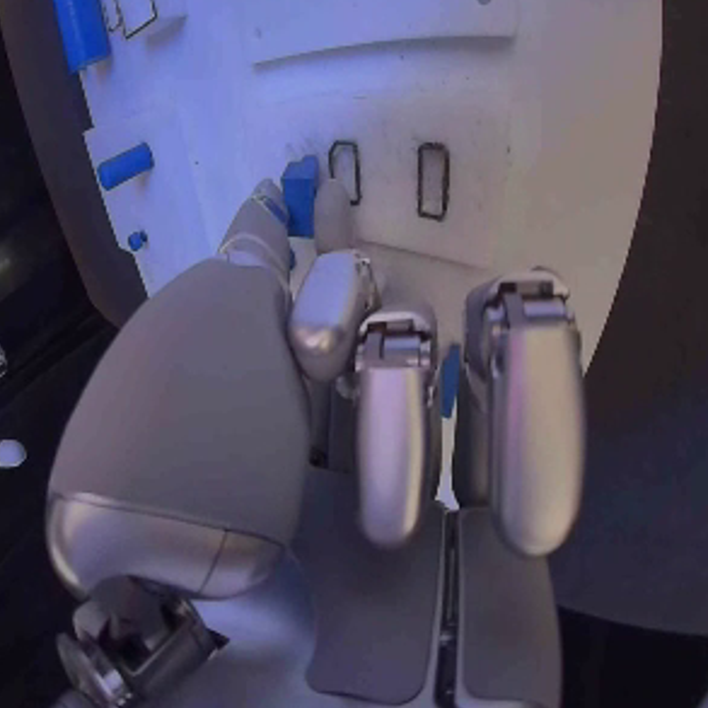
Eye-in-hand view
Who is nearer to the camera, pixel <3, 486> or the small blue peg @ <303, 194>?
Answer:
The small blue peg @ <303, 194>.
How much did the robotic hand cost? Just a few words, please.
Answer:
Can't tell from the photo.
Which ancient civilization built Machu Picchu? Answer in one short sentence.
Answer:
Machu Picchu was built by the Inca.
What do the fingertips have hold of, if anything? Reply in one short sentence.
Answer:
A small blue block is between the thumb and a finger.
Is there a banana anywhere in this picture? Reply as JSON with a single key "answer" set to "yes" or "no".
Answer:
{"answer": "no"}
